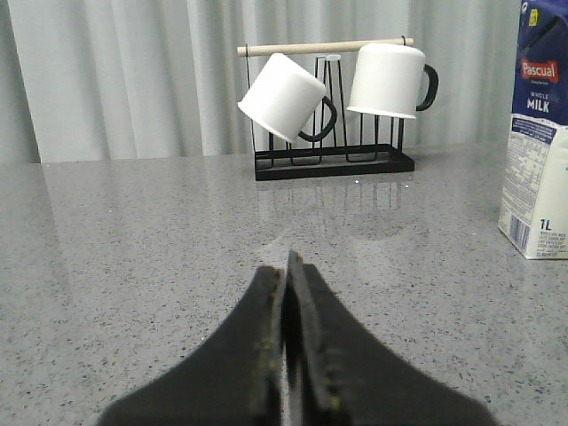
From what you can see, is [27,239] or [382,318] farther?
[27,239]

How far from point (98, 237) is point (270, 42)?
0.45m

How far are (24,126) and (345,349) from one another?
33.94 inches

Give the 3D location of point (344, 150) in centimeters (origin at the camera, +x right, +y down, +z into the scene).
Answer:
(10.1, -7.3, 73.5)

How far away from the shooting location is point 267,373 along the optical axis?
6.3cm

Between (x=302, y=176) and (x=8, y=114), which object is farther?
(x=8, y=114)

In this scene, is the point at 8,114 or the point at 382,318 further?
the point at 8,114

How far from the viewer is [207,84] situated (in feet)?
2.46

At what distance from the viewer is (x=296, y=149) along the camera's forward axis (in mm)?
730

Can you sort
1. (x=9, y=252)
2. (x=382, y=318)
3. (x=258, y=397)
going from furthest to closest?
1. (x=9, y=252)
2. (x=382, y=318)
3. (x=258, y=397)

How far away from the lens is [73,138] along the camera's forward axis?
0.78 meters

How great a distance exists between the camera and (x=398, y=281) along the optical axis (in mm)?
336

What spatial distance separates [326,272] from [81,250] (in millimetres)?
238

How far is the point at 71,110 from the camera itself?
0.76m

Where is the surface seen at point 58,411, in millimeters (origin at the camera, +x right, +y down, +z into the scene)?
(-117, 113, 227)

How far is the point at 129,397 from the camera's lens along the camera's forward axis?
0.06 metres

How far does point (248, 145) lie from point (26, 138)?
15.62 inches

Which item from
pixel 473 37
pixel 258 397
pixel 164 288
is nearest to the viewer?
pixel 258 397

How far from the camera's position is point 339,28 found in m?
0.74

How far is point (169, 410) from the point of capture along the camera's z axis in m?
0.05

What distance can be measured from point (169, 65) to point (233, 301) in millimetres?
552

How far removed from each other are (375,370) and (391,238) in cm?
36.0

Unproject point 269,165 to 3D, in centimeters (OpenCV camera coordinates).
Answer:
(-2.5, -4.4, 69.1)
